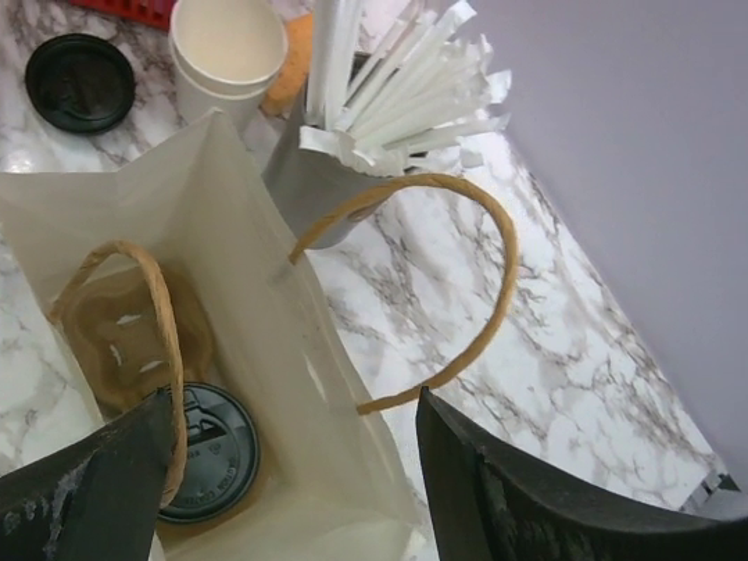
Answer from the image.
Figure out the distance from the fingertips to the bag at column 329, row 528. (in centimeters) 16
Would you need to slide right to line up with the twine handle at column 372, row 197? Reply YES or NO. YES
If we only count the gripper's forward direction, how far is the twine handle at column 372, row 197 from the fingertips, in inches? 4
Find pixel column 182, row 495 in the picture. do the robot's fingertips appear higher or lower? higher
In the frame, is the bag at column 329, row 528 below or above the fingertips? below
